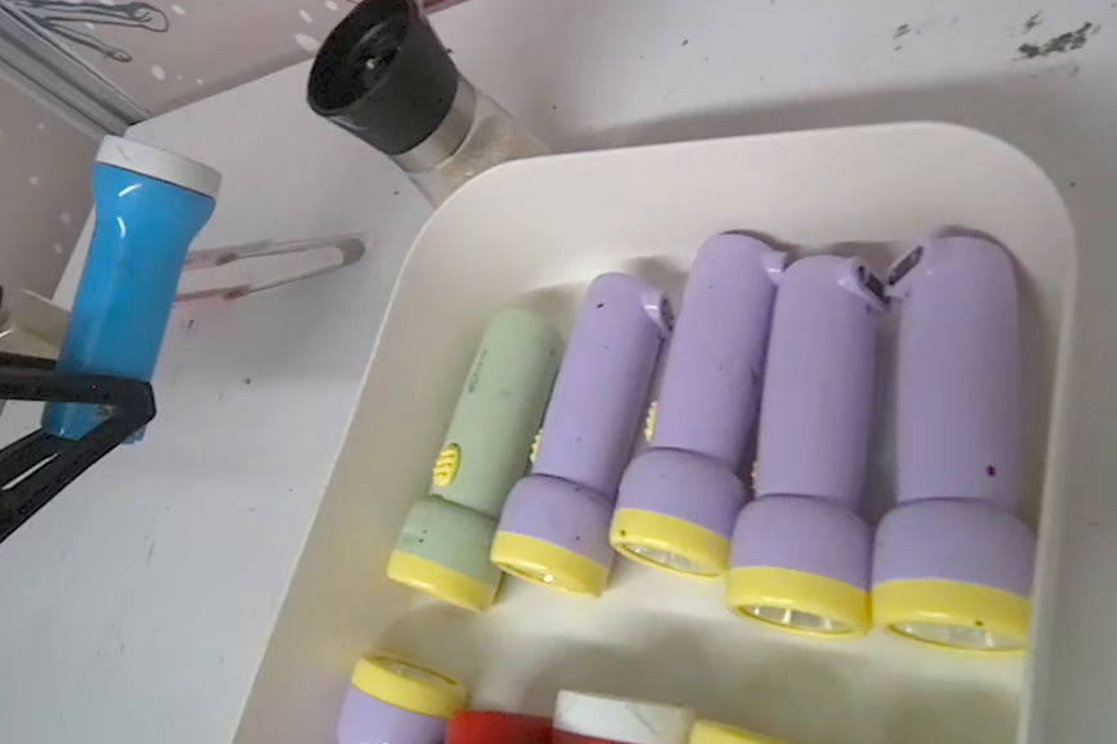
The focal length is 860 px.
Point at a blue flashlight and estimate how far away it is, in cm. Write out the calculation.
Location: (159, 188)
Edges: (117, 376), (162, 150)
Span in the image = √((162 - 117)² + (376 - 150)²) = 230 px
Physical span ≈ 8.9 cm
Depth = focal length · physical span / span in the image = 860 · 8.9 / 230 = 33.3 cm
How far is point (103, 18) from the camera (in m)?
0.75
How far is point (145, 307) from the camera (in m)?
0.36
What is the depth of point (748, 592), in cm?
26.8
